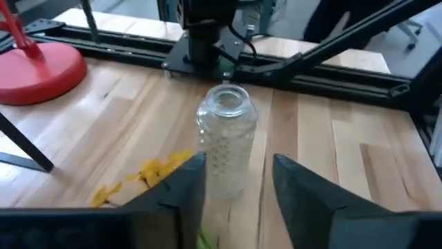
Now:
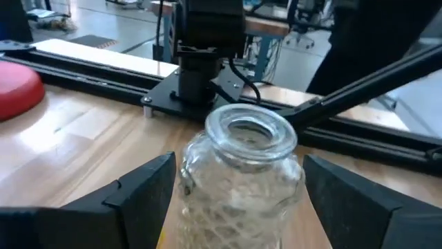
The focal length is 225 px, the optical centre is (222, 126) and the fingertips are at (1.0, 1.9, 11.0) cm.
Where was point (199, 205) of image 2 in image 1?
[208, 137]
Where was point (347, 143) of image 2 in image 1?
[325, 87]
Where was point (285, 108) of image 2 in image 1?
[278, 60]
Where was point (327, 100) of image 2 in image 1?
[307, 55]
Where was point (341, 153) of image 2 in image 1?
[320, 95]
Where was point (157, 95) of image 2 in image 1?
[173, 60]
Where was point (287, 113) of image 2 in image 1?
[276, 67]
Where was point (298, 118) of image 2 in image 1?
[284, 70]
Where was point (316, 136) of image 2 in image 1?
[300, 84]
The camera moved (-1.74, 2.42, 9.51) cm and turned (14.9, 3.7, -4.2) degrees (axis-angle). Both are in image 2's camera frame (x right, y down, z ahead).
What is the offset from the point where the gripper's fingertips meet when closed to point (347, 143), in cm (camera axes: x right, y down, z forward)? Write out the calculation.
Same point in image 1: (325, 87)
Lens distortion: small
Without the rotation = (325, 87) rotated by (-14.9, -3.7, 4.2) degrees = (308, 153)
Parallax in x = 308 - 347 = -39 px
Pixels from centre = 308 - 222 = 86 px
Depth = (focal length * move right - pixels from centre * move ahead) / parallax = (225 * (-1.74) - 86 * 9.51) / (-39) = (-391.5 - 817.86) / (-39) = -1209.36 / (-39) = 31.0 cm
Right of the camera: about 17.4 cm
Down from the camera: about 2.3 cm
Offset = (right, down, depth) - fingertips = (17.4, 2.3, 31.0) - (1.0, 1.9, 11.0) = (16.4, 0.4, 20.0) cm
Between the fingers? no
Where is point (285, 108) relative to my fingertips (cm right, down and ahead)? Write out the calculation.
Same point in image 1: (278, 60)
Lens distortion: small
Without the rotation = (278, 60) rotated by (-14.9, -3.7, 4.2) degrees = (263, 124)
Parallax in x = 263 - 285 = -22 px
Pixels from centre = 263 - 222 = 41 px
Depth = (focal length * move right - pixels from centre * move ahead) / parallax = (225 * (-1.74) - 41 * 9.51) / (-22) = (-391.5 - 389.91) / (-22) = -781.41 / (-22) = 35.5 cm
Right of the camera = (x - centre x) * depth / focal length = (285 - 222) * 35.5 / 225 = 9.9 cm
Down from the camera = (y - centre y) * depth / focal length = (108 - 126) * 35.5 / 225 = -2.8 cm
Offset = (right, down, depth) - fingertips = (9.9, -2.8, 35.5) - (1.0, 1.9, 11.0) = (8.9, -4.7, 24.5) cm
Between the fingers? no
